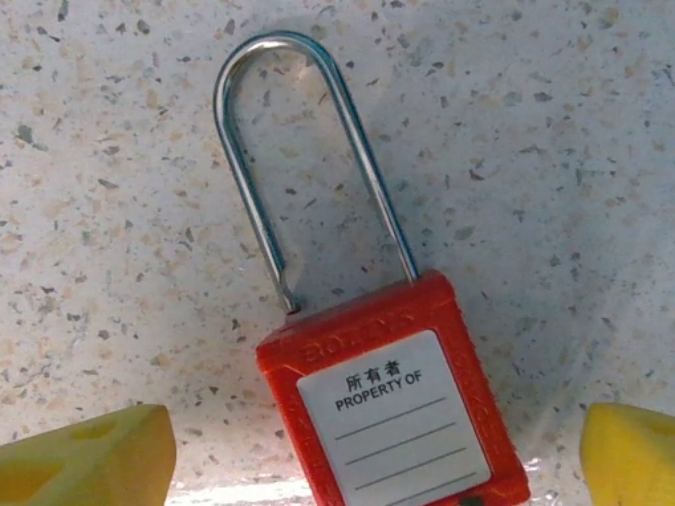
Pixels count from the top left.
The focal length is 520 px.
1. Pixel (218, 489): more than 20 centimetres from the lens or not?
No
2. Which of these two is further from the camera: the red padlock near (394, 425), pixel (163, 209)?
Pixel (163, 209)
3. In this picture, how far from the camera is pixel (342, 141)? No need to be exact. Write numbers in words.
Eleven centimetres
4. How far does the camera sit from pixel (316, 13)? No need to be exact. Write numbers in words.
Eleven centimetres
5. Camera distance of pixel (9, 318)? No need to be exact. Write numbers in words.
Twelve centimetres
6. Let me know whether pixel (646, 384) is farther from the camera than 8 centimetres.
Yes
